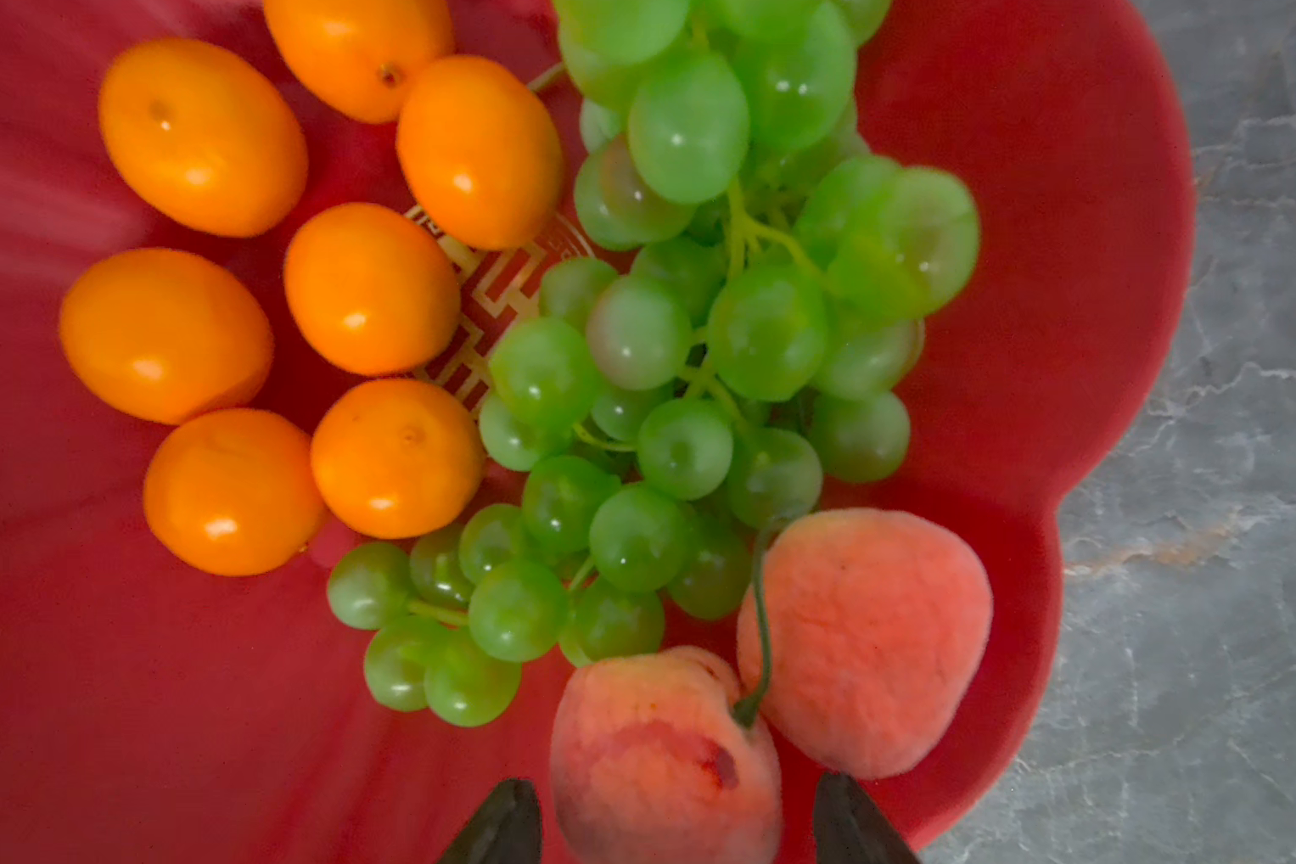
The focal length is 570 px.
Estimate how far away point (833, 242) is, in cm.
8.5
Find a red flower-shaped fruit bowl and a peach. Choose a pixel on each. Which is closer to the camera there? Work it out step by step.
Red flower-shaped fruit bowl: pixel (157, 799), depth ≈ 11.2 cm
Peach: pixel (666, 782), depth ≈ 8.5 cm
Comparison: 8.5 < 11.2
Answer: peach
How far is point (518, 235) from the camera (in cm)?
11.7
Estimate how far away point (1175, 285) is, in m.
0.096
